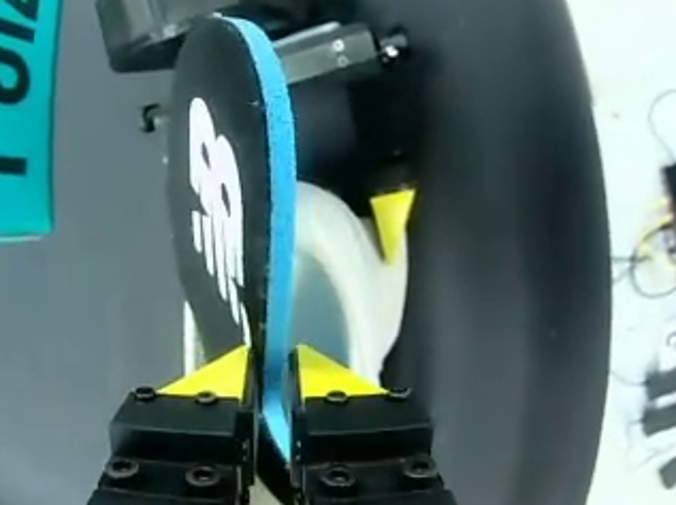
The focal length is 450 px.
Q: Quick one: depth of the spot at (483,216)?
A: 0.228 metres
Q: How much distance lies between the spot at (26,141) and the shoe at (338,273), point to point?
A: 0.295 metres
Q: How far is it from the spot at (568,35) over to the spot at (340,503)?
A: 0.244 metres
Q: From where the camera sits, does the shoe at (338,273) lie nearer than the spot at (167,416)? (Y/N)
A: N
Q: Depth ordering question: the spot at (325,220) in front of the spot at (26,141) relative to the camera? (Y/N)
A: Y
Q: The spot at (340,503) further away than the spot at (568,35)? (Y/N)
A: N
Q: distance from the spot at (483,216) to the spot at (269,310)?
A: 0.156 metres
